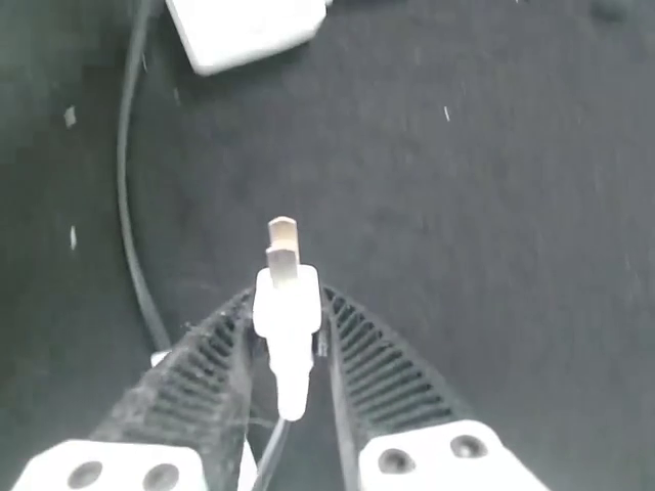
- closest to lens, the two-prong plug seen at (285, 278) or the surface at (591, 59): The two-prong plug seen at (285, 278)
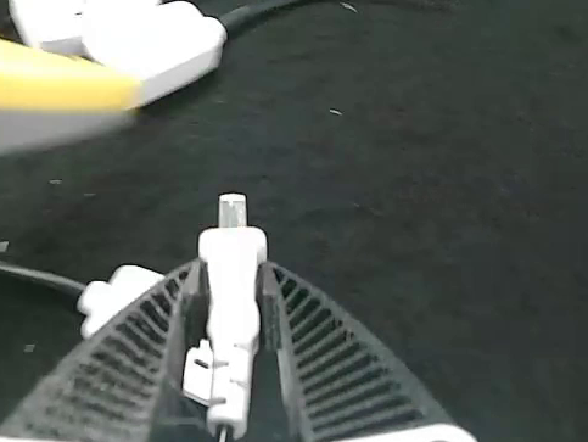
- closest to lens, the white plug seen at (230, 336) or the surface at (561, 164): The white plug seen at (230, 336)
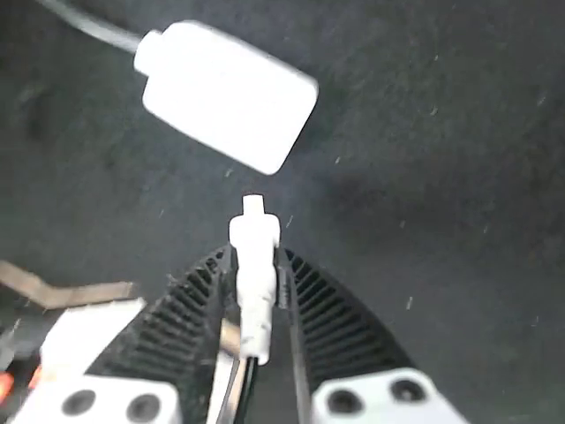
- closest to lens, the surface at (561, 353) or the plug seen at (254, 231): The plug seen at (254, 231)
